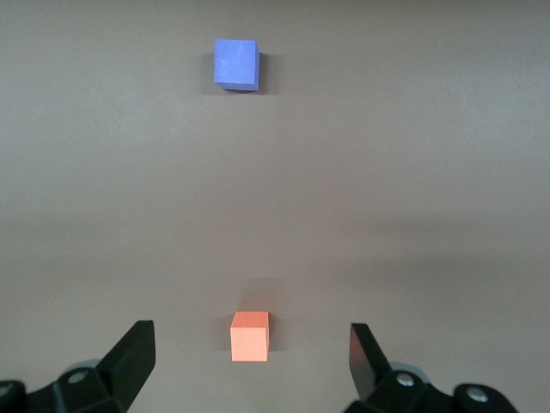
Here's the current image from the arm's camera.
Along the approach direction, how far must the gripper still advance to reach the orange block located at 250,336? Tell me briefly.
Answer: About 37.8 centimetres along the axis.
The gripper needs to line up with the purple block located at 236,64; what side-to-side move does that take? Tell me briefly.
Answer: I'd say 4.4 centimetres left.
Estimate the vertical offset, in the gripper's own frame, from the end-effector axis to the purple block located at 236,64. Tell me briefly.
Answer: Shift 22.7 centimetres up.
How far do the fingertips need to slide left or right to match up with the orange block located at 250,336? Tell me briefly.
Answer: My estimate is 3.1 centimetres left.
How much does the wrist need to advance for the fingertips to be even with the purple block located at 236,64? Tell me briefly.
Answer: Around 34.3 centimetres to go.
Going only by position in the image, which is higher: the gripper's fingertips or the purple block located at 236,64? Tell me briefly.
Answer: The purple block located at 236,64 is higher in the image.
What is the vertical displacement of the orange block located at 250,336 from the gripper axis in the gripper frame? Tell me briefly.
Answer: I'd say 20.4 centimetres down.
